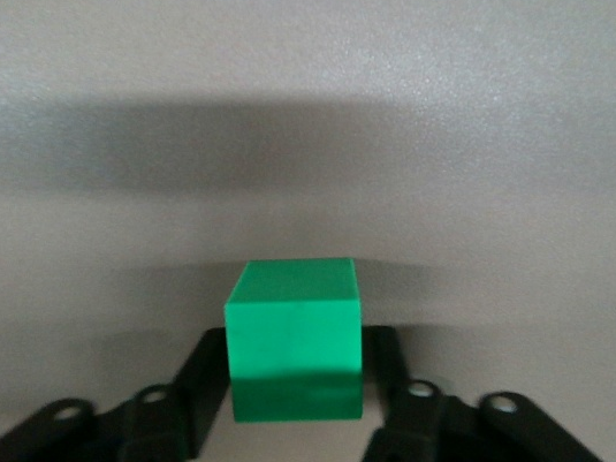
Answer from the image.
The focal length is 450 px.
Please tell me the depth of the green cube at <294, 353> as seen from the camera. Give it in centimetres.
11.5
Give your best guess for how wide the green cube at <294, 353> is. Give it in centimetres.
3.5
